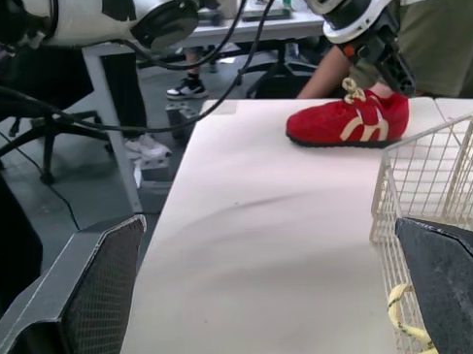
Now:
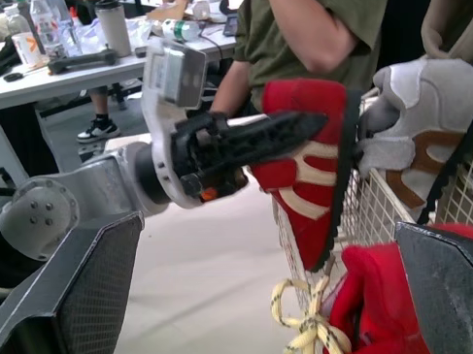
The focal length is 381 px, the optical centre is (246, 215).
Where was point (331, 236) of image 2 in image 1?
hidden
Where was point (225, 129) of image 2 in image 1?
moved
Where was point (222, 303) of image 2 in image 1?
[302, 287]
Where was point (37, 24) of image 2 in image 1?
out of view
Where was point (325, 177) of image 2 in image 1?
moved
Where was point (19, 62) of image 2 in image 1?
hidden
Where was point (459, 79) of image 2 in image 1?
out of view
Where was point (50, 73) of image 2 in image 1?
hidden
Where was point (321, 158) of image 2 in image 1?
moved
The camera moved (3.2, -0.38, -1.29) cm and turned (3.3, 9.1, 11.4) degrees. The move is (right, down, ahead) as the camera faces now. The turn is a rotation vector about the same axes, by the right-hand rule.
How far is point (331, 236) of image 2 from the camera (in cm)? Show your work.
In image 1: hidden, so can't triangulate
Depth ≈ 30.3 cm
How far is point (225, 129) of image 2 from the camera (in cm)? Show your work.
In image 1: it moved, so can't triangulate
Depth ≈ 25.9 cm
